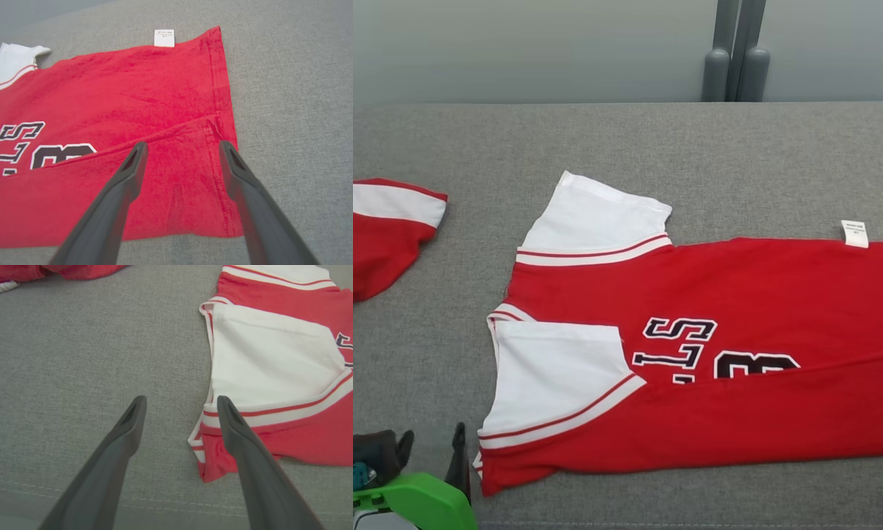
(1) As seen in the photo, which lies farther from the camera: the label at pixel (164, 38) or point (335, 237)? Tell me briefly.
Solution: The label at pixel (164, 38) is the farther one.
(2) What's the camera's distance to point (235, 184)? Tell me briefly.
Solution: It's about 81mm away.
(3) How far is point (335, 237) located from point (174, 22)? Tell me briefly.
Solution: I get 308mm.
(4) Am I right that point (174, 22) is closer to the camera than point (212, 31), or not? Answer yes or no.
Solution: No.
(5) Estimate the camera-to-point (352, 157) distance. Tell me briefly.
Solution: Maybe 156mm.
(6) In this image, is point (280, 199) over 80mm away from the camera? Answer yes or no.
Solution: Yes.
